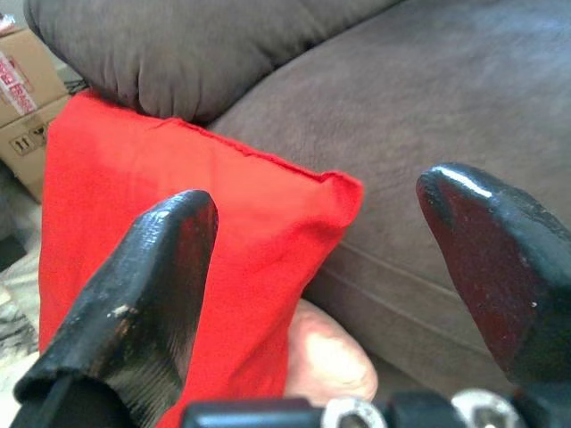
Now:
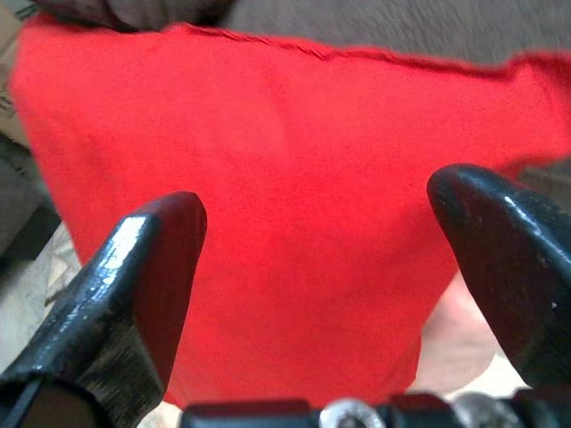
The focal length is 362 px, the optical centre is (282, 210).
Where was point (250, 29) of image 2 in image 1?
[224, 134]
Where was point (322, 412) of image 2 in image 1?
on the gripper
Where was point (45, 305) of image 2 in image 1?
out of view
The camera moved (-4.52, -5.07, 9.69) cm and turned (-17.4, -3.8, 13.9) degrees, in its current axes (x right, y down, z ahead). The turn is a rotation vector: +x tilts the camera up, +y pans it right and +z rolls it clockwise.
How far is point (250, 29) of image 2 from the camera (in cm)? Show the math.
In image 1: (224, 134)
Lens distortion: small
With the camera's turn undone = (224, 134) rotated by (17.4, 3.8, -13.9) degrees = (211, 26)
Parallax in x = 211 - 250 = -39 px
Pixels from centre = 211 - 282 = -71 px
Depth = (focal length × move right - pixels from centre × move ahead) / parallax = (362 × (-4.52) - (-71) × 9.69) / (-39) = (-1636.24 - (-687.99)) / (-39) = -948.25 / (-39) = 24.3 cm
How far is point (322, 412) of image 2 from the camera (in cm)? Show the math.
In image 1: it moves with the camera, so can't triangulate
Estimated depth ≈ 5.5 cm
